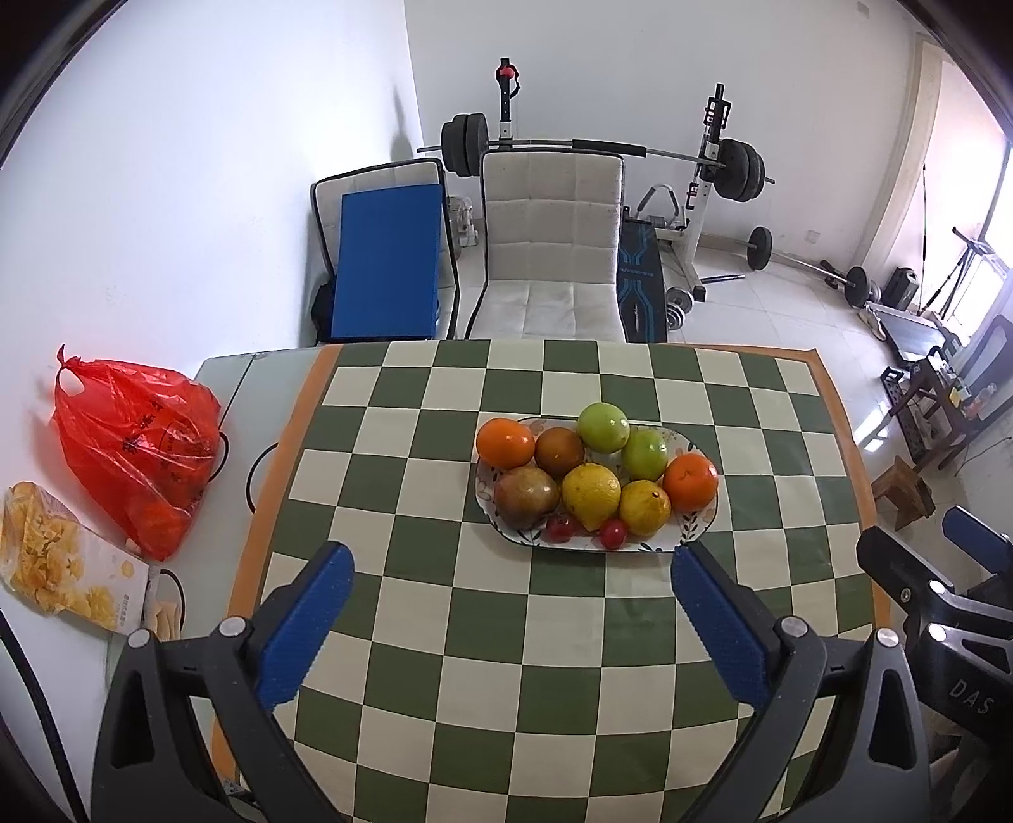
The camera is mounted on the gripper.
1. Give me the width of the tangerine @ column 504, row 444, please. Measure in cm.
Approximately 6.1 centimeters.
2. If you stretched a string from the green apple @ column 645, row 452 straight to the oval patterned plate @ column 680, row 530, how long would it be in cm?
Approximately 9.5 centimeters.
